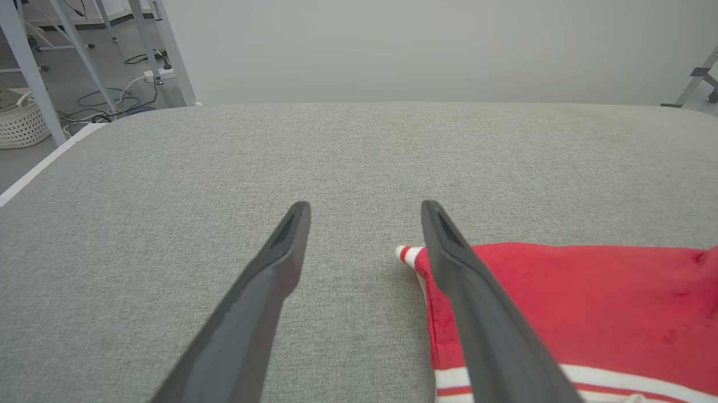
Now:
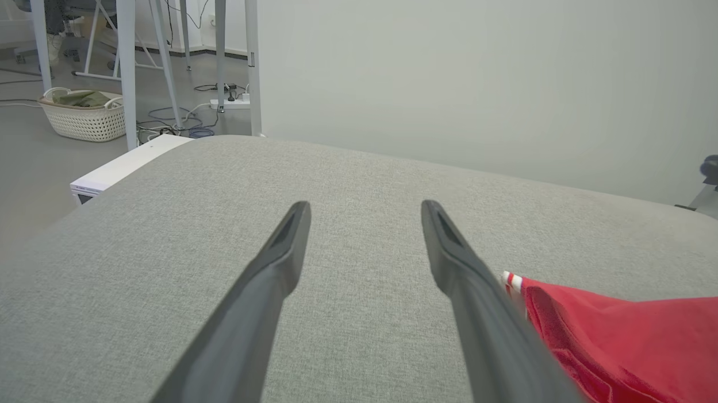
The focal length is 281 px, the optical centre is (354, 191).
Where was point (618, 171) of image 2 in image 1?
[600, 77]
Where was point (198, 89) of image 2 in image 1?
[129, 62]
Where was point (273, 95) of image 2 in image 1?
[195, 51]
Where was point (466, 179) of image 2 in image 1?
[436, 115]
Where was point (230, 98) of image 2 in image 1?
[166, 66]
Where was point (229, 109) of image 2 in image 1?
[168, 79]
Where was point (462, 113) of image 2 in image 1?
[423, 36]
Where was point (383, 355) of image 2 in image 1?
[347, 386]
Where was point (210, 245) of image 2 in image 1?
[105, 275]
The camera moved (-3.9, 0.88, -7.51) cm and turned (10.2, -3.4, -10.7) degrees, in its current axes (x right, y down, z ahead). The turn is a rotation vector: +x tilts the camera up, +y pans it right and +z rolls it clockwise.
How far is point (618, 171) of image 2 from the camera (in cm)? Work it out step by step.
Match in image 1: (600, 77)
Lens distortion: too large to triangulate
Depth ≈ 67.3 cm
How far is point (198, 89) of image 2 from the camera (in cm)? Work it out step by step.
Match in image 1: (129, 62)
Lens distortion: too large to triangulate
Depth ≈ 191.5 cm
